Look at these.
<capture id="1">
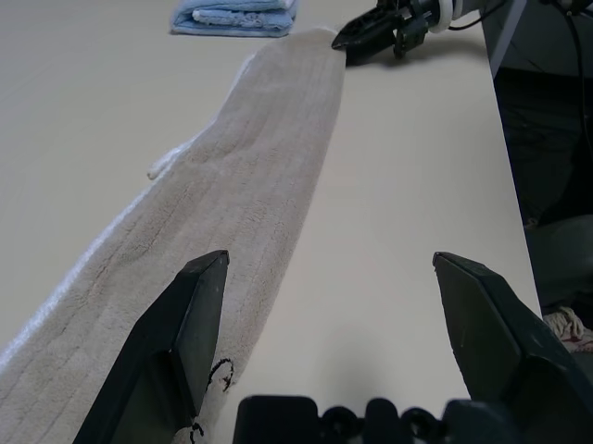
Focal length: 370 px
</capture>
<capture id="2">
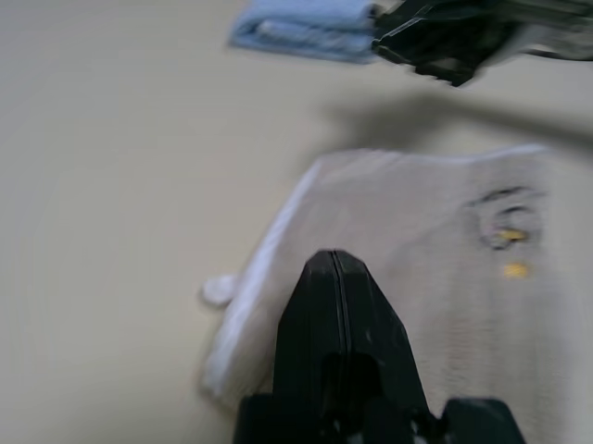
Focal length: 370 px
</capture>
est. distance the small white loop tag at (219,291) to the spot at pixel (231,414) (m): 0.063
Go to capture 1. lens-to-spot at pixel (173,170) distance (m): 0.309
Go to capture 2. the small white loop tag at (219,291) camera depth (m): 0.194
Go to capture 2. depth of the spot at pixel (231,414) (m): 0.151
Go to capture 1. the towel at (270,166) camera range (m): 0.315
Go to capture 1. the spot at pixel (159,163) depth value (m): 0.316
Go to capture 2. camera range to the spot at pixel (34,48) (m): 0.403
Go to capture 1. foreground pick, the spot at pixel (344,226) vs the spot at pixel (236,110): spot at pixel (344,226)
